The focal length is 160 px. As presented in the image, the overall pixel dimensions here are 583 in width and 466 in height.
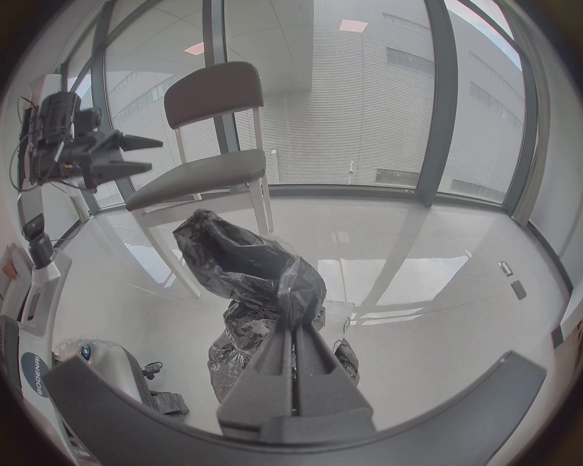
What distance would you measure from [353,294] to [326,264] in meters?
0.171

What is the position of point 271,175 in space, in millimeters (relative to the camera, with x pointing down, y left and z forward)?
(-432, 138, 1138)

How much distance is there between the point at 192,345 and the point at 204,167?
1.826ft

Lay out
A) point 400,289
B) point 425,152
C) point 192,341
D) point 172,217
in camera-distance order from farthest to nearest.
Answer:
point 425,152 → point 400,289 → point 192,341 → point 172,217

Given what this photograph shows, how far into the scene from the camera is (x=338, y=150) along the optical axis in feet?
3.238

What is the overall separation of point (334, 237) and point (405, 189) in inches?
32.96

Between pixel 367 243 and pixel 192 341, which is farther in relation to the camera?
pixel 367 243

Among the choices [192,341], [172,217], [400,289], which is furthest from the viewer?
[400,289]

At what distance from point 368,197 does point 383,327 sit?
0.926 meters

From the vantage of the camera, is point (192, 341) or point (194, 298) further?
point (194, 298)

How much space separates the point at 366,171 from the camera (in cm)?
105.2

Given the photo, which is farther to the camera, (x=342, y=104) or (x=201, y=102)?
(x=342, y=104)

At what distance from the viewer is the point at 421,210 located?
0.941 metres

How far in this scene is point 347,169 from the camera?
3.470ft

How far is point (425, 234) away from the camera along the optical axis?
0.745m

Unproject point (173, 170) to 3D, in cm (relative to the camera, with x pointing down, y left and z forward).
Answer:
(-21.7, 40.5, 44.8)

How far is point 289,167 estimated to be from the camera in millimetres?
1088

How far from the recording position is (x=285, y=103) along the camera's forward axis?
2.727 feet

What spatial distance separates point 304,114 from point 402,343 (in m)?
1.246

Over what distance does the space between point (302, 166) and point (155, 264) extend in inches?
44.33

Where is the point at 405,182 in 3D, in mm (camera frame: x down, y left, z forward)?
(-406, -924, 1050)

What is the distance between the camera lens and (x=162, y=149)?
100.6 cm

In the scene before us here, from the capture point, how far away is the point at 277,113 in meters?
0.874
